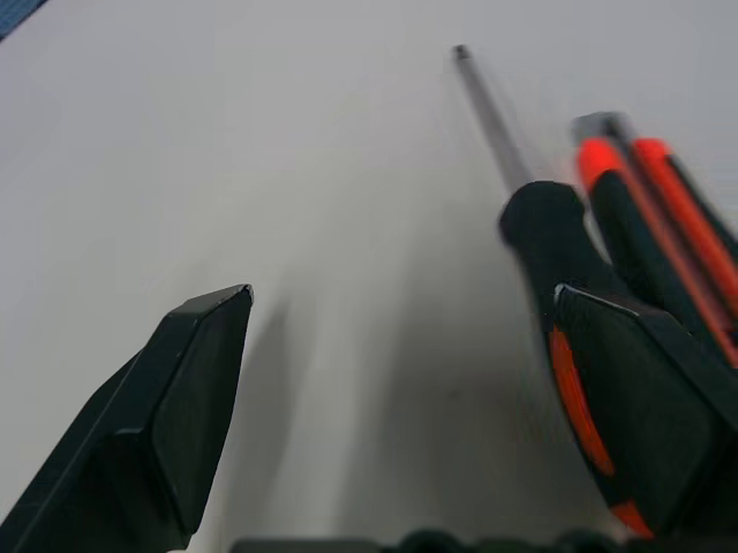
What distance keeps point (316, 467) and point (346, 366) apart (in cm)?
2.5

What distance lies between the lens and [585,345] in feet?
0.29

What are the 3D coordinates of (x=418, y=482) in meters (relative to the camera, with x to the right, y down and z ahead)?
(0.011, 0.045, 0.100)

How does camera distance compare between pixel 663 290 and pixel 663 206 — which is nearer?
pixel 663 290

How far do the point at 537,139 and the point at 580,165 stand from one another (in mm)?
18

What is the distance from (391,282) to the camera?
0.13 metres

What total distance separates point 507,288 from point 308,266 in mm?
55

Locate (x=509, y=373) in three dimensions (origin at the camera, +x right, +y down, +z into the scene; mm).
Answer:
(34, 23, 111)

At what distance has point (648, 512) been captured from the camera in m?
0.07

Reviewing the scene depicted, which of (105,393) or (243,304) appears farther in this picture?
(243,304)

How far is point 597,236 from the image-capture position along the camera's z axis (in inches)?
4.90

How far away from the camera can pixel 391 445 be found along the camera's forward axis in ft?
0.34

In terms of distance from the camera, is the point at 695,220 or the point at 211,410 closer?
the point at 211,410

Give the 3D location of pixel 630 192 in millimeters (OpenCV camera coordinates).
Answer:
(70, -23, 122)

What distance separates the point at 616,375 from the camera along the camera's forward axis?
3.03 inches

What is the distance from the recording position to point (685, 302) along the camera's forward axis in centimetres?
9.9

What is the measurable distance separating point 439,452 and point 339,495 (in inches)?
0.95

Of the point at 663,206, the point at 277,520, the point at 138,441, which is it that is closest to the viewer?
the point at 138,441

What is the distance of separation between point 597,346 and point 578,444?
23mm

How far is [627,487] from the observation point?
0.07 metres

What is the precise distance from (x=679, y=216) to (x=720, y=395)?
76 mm

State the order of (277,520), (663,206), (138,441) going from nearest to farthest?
(138,441), (277,520), (663,206)

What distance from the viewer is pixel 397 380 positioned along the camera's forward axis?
0.370ft
